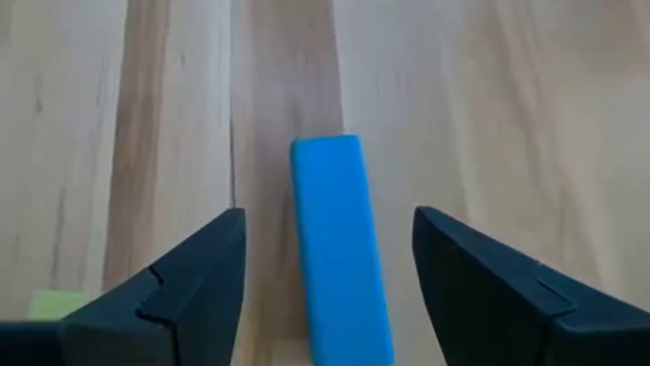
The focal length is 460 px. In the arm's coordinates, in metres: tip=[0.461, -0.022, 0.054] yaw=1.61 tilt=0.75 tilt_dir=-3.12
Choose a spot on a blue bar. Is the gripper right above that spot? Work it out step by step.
Blue bar: pixel (334, 252)
Where the gripper would land: (319, 254)
Gap right in the image ≈ 0.004 m
Gap up in the image ≈ 0.001 m
Image right, in the arm's axes = (cos(yaw), sin(yaw)) = (cos(1.61), sin(1.61)) = (-0.039, 0.999)
Image up, in the arm's axes = (-sin(yaw), cos(yaw)) = (-0.999, -0.039)
Move = gap right × image right + gap up × image up = 0.004 × (-0.039, 0.999) + 0.001 × (-0.999, -0.039) = (-0.001, 0.004) m
Target = tip + move = (0.461, -0.022) + (-0.001, 0.004) = (0.460, -0.018) m
Distance to move = √((-0.001)² + 0.004²) = 0.004 m
Lined up (within 0.02 m)? 0.004 < 0.02, so yes
